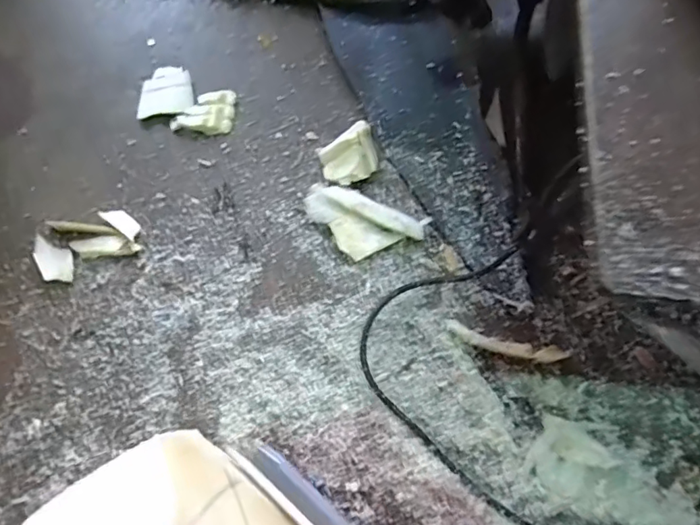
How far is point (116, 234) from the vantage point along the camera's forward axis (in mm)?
555

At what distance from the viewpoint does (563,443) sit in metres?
0.47

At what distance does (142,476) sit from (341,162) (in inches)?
13.64

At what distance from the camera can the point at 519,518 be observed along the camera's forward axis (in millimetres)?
451

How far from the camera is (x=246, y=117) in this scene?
2.002 feet

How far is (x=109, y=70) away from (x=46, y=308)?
0.965 feet

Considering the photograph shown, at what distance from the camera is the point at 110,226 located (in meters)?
0.56

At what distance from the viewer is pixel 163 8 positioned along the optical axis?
0.67 meters

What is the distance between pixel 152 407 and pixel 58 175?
286 mm

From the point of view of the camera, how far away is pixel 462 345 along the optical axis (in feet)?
1.65

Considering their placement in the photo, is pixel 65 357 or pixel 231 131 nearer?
pixel 65 357

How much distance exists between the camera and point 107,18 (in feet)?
2.22

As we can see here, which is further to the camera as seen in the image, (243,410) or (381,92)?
(381,92)

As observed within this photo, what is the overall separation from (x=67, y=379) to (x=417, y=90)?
1.496 feet

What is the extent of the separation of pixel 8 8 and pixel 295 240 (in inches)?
19.76

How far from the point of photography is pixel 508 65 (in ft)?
1.97

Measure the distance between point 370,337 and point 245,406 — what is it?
132 millimetres

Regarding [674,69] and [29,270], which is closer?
[674,69]

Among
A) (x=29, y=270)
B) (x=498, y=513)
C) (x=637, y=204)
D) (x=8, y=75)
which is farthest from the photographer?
(x=8, y=75)

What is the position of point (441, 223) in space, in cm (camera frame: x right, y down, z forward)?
(9.4, -4.1, 55.0)

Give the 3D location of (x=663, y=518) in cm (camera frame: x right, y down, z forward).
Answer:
(26.3, 21.5, 45.0)

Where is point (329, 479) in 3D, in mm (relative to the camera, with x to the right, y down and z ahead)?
(-18, 190, 468)

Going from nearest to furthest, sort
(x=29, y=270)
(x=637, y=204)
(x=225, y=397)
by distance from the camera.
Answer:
(x=637, y=204), (x=225, y=397), (x=29, y=270)
